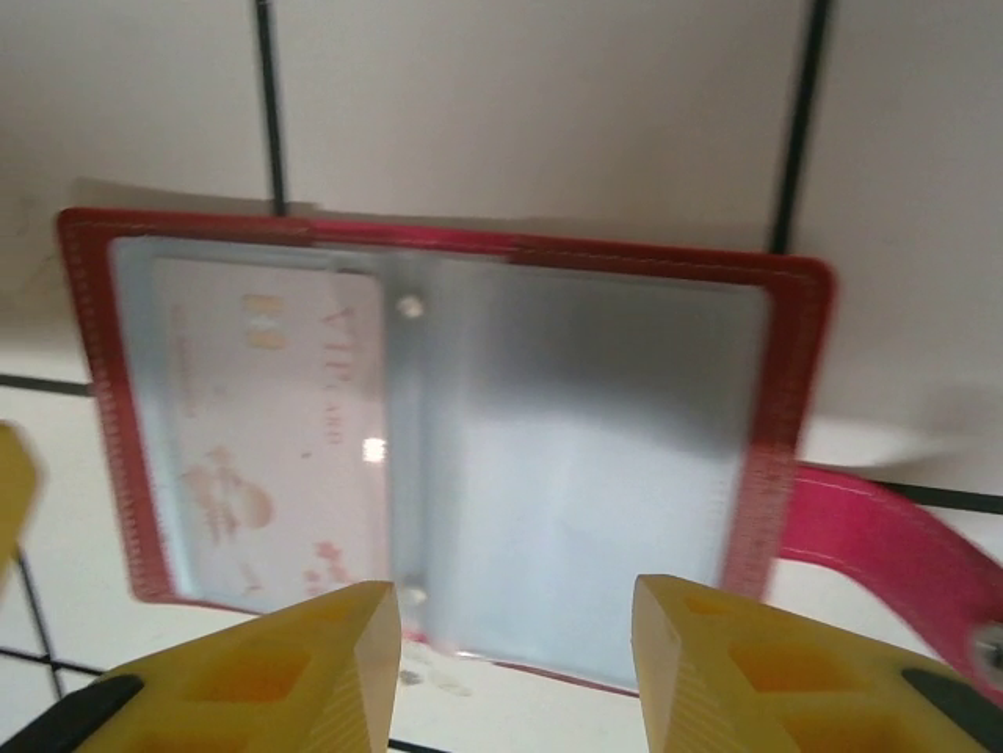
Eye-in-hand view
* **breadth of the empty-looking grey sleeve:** 6.6 cm.
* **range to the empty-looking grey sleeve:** 13.0 cm.
